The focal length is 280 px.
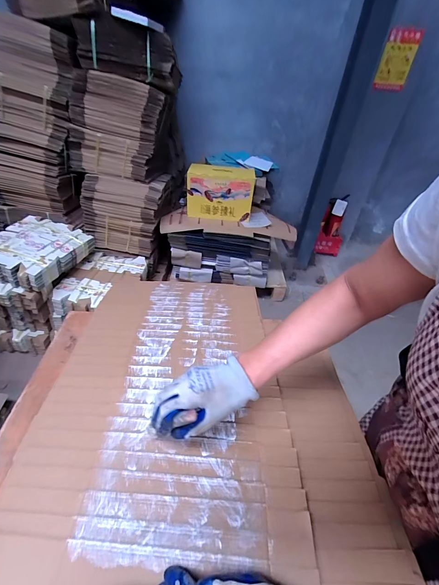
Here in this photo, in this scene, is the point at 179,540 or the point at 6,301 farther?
the point at 6,301

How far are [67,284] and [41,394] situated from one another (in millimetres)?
1068

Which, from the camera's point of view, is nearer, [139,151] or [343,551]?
[343,551]

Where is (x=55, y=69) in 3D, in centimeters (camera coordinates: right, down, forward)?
(-77.8, -105.2, 132.1)

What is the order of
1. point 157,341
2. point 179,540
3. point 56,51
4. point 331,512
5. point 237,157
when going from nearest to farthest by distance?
point 179,540 < point 331,512 < point 157,341 < point 56,51 < point 237,157

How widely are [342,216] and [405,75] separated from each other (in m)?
1.06

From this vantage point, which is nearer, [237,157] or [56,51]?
[56,51]

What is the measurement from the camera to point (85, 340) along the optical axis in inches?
24.82

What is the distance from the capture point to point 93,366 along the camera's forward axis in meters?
0.57

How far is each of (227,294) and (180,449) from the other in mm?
468

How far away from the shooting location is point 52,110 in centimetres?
142.0

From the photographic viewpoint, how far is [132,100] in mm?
1368

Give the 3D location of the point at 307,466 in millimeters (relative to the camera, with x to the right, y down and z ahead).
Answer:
(142, 284, 453)

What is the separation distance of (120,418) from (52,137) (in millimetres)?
1616

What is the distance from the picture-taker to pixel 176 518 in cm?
37.5

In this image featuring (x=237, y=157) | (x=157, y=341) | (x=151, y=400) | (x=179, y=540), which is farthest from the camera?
(x=237, y=157)

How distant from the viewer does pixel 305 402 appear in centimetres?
54.4

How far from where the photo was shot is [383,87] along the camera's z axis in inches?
84.31

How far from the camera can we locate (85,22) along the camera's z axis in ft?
3.87

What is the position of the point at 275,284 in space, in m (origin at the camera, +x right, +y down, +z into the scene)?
(0.391, -0.051, 1.971)

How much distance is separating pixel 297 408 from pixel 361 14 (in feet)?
7.88

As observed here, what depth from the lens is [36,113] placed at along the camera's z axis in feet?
4.70

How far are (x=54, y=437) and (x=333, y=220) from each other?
2612 millimetres
